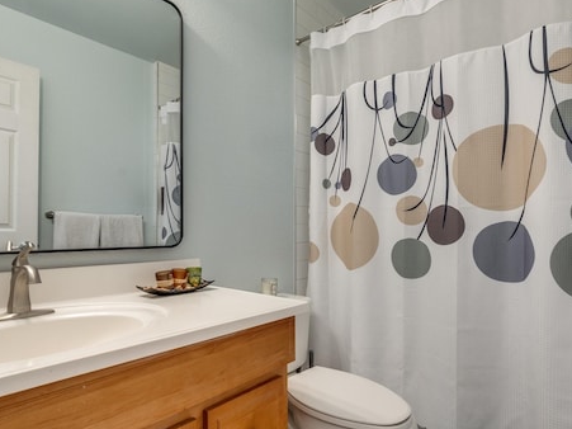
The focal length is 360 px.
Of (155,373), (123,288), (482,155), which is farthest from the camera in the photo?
(482,155)

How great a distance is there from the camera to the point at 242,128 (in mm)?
1564

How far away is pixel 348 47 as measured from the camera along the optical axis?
1.75 m

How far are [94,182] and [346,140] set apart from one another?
110 cm

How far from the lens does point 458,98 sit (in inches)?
55.7

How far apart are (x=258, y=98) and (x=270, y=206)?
492 mm

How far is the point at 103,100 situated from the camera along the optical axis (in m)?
1.11

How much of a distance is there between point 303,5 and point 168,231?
4.86 feet

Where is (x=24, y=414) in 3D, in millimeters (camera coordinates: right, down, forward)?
(-363, 278, 474)

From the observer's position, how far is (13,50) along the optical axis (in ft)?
3.07

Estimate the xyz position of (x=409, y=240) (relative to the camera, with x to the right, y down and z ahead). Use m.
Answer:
(0.51, 0.11, 1.50)

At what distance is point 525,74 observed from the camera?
1268 mm

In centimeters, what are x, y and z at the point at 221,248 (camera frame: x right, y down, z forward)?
(-26, 14, 143)

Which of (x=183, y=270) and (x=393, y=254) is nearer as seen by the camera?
(x=183, y=270)

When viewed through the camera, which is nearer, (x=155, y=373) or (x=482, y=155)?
(x=155, y=373)

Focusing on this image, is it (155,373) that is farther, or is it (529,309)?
(529,309)

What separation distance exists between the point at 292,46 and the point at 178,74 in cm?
82

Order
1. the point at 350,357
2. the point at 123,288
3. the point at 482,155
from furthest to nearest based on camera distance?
the point at 350,357
the point at 482,155
the point at 123,288

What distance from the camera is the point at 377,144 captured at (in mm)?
1616

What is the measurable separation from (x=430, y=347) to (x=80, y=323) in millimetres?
1248

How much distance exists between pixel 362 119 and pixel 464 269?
0.77 m

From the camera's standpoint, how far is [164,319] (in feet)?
2.52

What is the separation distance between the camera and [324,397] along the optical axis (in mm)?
1234
